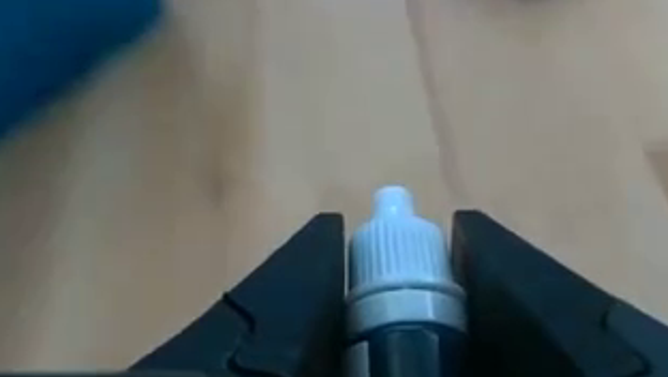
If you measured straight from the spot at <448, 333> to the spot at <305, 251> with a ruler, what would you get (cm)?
2.0 centimeters
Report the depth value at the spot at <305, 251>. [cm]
9.0 centimeters
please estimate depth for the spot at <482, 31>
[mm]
184 millimeters
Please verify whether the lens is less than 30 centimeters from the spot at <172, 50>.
yes
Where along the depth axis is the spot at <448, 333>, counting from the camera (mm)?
87 millimeters
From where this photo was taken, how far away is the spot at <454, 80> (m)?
0.174 meters
